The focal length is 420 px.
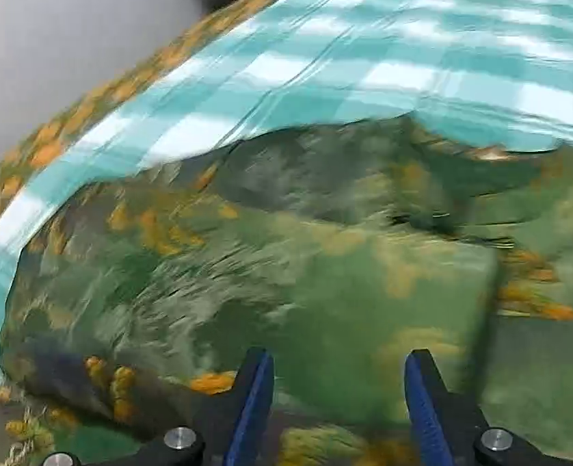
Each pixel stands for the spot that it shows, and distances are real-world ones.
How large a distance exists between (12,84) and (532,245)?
191.1 cm

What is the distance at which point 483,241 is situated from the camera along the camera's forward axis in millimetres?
236

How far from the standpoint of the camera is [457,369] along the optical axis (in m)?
0.165

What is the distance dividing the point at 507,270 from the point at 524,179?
0.094 m

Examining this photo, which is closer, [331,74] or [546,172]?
[546,172]

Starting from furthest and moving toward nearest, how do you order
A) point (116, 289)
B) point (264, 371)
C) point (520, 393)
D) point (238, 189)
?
point (238, 189), point (116, 289), point (520, 393), point (264, 371)

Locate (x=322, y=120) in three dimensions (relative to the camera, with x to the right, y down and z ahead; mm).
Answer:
(35, -113, 410)

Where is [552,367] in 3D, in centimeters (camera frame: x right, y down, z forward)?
(11.9, 6.2, 15.6)

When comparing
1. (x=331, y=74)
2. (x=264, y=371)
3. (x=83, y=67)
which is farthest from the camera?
(x=83, y=67)

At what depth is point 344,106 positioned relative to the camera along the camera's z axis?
0.424 meters

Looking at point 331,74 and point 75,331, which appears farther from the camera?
point 331,74

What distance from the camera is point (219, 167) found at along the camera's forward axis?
13.00 inches

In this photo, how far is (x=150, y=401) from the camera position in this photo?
0.190 metres

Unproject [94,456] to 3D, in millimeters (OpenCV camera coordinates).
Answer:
(-109, 120, 189)

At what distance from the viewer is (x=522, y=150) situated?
0.320 m

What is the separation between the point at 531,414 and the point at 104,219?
29.6cm

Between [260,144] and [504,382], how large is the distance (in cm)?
25.1

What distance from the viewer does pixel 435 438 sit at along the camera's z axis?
7.6 centimetres

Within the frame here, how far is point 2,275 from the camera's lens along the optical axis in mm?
357

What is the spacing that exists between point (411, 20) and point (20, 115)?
1.662 m

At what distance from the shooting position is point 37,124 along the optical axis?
161.7 cm

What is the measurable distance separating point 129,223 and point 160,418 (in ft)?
0.487

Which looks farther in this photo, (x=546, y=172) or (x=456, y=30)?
(x=456, y=30)
